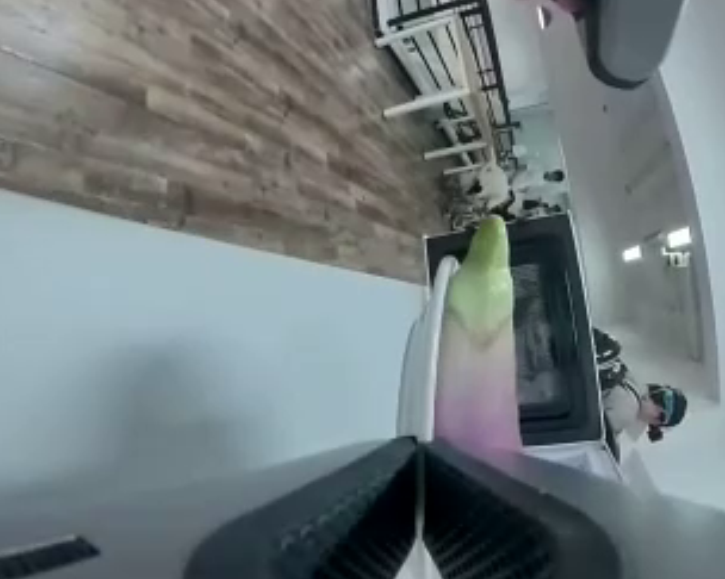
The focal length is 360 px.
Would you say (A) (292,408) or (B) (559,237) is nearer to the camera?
(A) (292,408)

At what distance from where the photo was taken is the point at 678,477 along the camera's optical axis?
1446 mm

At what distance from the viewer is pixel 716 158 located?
66.32 inches

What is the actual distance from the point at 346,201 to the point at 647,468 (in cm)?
248.6

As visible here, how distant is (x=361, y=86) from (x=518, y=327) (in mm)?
2522

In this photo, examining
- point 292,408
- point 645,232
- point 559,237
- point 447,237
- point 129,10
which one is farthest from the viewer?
point 645,232

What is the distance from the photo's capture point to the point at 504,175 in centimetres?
424.9

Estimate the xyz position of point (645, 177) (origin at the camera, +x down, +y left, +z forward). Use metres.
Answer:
(-1.381, -3.472, 3.485)

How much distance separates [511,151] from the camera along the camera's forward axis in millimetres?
4233

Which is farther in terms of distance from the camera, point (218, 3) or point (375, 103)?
point (375, 103)

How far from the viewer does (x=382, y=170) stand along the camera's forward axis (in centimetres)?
267.9

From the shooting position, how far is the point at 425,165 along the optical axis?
383.9cm

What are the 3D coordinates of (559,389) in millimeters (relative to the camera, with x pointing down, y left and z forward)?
(154, -287, 475)

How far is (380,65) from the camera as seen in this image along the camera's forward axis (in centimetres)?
288.3

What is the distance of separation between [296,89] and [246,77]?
402 millimetres

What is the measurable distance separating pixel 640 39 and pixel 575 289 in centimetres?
45.4

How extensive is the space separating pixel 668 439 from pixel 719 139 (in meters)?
2.191

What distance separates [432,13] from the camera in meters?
2.661

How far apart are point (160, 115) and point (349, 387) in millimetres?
1112

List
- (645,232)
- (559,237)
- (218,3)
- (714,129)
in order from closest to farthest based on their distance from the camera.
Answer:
(559,237) < (218,3) < (714,129) < (645,232)

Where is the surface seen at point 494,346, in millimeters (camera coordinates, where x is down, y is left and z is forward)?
(21, -48, 124)

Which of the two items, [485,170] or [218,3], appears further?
[485,170]

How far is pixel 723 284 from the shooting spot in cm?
171.2
